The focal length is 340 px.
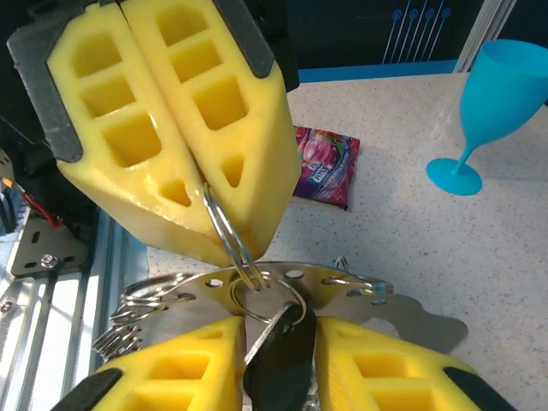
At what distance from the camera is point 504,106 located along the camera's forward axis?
1.115ft

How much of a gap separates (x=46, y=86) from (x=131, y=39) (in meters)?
0.021

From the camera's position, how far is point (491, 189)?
448 millimetres

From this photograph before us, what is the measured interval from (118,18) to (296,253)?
1.000 feet

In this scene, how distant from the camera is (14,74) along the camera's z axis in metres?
0.094

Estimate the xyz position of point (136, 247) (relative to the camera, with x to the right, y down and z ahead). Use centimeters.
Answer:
(-15.1, 4.2, 36.3)

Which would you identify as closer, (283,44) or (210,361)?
(210,361)

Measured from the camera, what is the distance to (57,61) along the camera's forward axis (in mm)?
74

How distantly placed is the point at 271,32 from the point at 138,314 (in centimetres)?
10.5

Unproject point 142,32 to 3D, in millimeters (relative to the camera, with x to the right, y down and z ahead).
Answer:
(-30, -40, 75)

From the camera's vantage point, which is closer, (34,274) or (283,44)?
(283,44)

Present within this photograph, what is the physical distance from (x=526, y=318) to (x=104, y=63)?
40.2 cm

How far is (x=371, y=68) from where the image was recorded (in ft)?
2.346

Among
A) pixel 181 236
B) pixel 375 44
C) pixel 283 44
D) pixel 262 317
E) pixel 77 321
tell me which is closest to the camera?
pixel 181 236

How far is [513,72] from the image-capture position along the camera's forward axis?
1.030ft

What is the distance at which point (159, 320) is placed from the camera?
0.326ft

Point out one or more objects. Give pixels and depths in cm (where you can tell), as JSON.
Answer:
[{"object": "keyring", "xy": [224, 224]}, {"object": "black-headed key", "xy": [278, 377], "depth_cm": 8.6}]

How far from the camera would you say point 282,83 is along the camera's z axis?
0.240 feet
